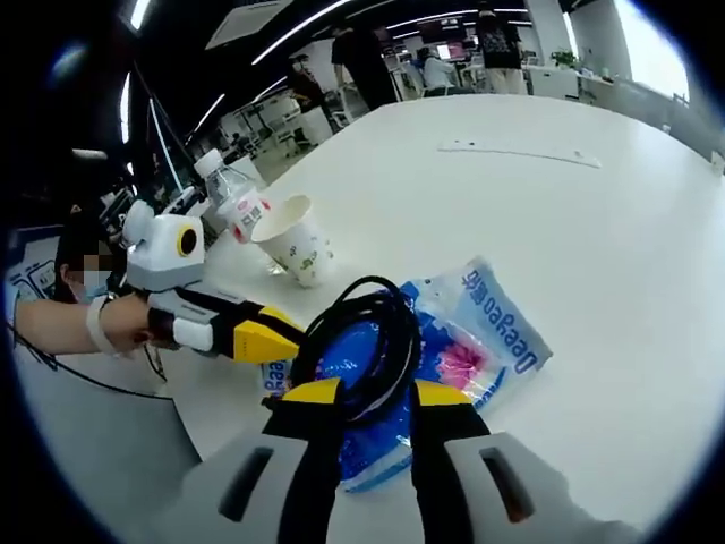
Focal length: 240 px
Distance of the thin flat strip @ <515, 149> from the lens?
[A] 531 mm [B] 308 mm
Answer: [B]
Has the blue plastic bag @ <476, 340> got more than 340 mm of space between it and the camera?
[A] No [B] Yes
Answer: [A]
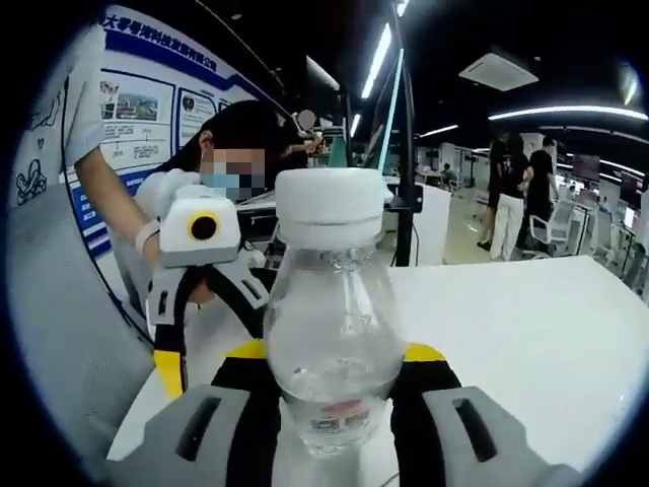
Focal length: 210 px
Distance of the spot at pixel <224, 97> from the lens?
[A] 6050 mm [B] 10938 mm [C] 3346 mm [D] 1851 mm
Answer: [D]
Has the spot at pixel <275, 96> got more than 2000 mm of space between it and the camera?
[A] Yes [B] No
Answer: [A]
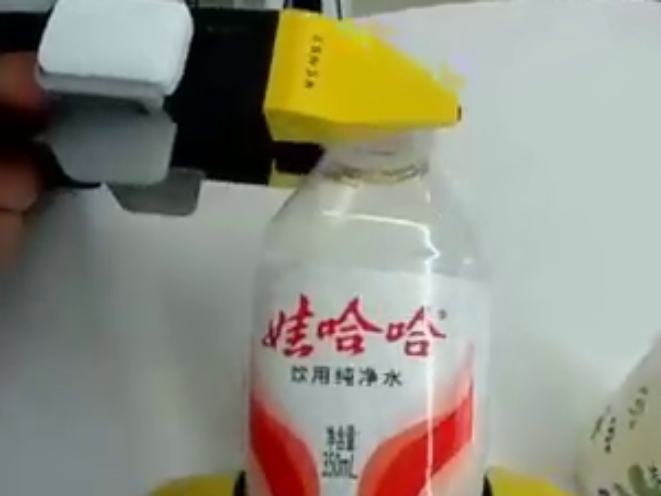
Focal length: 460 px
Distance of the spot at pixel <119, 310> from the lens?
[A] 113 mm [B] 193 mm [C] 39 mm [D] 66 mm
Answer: [B]
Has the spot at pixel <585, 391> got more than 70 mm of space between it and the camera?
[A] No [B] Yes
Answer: [B]
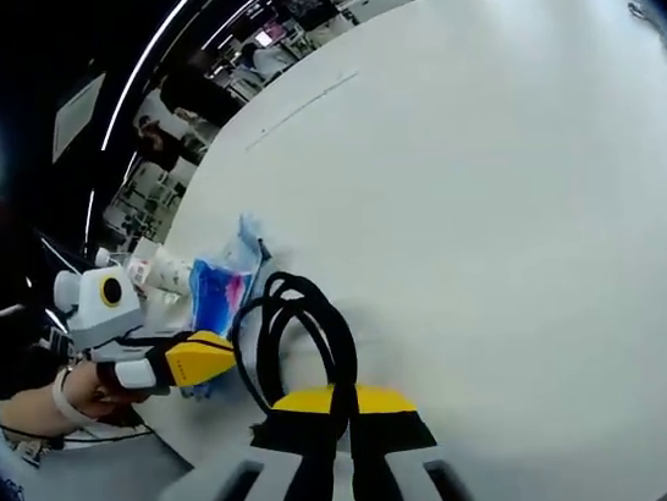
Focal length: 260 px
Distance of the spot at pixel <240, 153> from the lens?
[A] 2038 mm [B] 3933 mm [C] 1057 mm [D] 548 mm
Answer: [D]
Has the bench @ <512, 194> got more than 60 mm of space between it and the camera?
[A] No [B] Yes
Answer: [B]
